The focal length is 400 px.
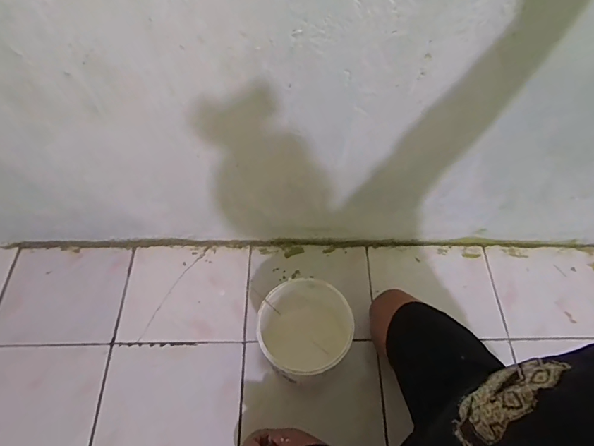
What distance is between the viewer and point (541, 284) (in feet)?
3.257

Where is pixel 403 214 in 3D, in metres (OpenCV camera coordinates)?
(0.248, -0.021, 0.937)

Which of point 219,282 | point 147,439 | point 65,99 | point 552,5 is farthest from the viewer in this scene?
point 219,282

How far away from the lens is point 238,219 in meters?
0.948

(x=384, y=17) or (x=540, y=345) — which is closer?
(x=384, y=17)

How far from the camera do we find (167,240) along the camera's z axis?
104.5cm

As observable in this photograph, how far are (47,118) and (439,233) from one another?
33.93 inches

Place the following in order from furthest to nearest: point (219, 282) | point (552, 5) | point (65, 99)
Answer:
1. point (219, 282)
2. point (65, 99)
3. point (552, 5)

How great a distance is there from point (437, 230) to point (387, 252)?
0.450ft

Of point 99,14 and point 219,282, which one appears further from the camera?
point 219,282

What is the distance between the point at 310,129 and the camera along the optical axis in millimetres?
690

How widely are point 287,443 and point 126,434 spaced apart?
0.409 meters

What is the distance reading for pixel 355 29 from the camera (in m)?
0.525

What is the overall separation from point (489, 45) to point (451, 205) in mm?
407

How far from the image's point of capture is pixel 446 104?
0.638 meters

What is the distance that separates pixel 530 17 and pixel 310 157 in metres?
0.395

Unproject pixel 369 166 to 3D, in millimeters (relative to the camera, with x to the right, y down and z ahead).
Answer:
(141, -110, 784)

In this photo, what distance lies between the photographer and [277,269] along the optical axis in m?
1.028

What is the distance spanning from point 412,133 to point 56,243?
3.131 feet

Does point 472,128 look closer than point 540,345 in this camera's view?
Yes

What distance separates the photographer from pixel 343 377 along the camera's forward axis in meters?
0.873

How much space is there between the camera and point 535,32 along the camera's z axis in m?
0.517

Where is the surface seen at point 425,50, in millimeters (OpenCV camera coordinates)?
(178, -238, 554)
